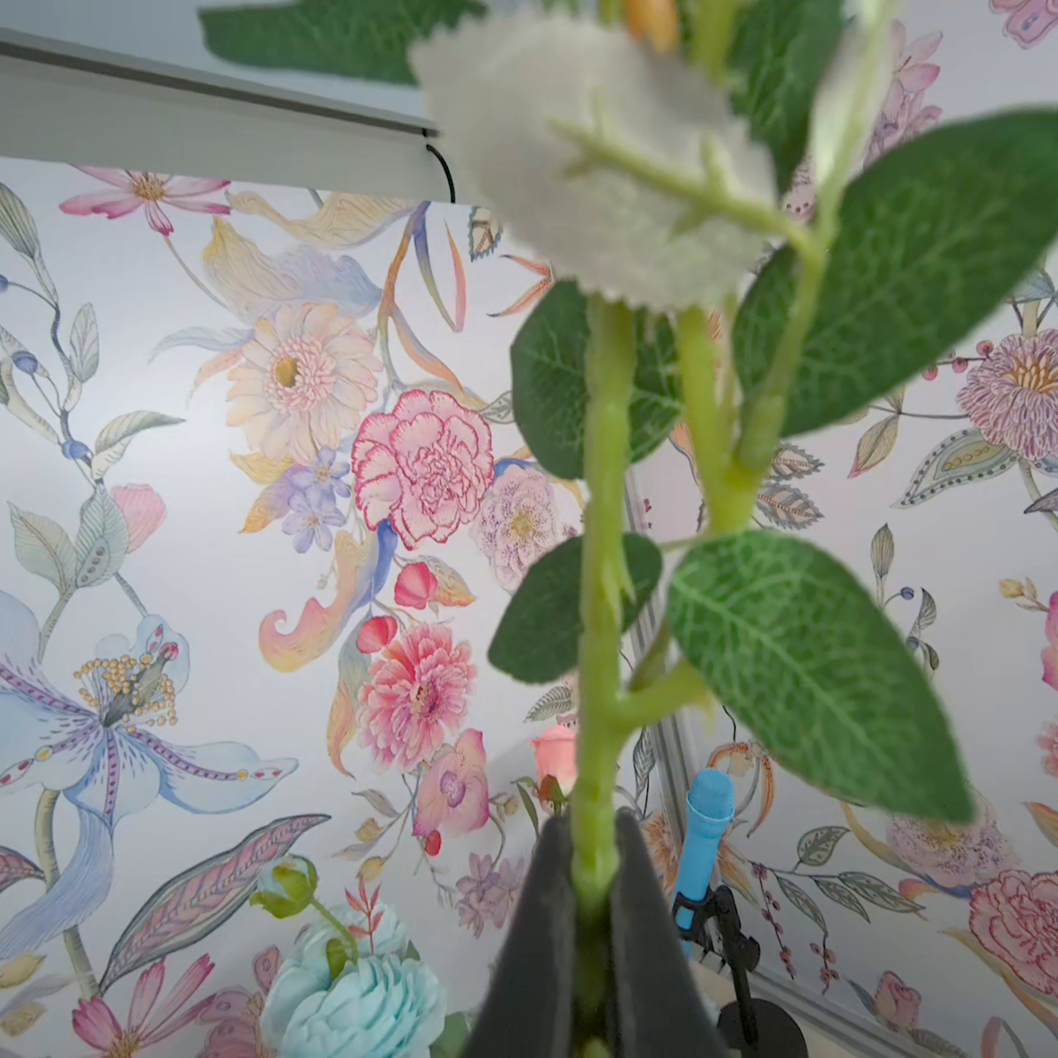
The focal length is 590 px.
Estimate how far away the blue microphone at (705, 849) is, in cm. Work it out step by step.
Physical size ~ 13.6 cm
Endpoints: (699, 902), (715, 769)
Size in the image = sqrt((715 - 699)**2 + (902 - 769)**2) = 134 px
Distance = focal length * physical size / size in the image = 590 * 13.6 / 134 = 59.9 cm
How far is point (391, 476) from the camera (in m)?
0.582
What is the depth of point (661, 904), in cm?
7.4
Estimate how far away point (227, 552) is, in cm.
48.0
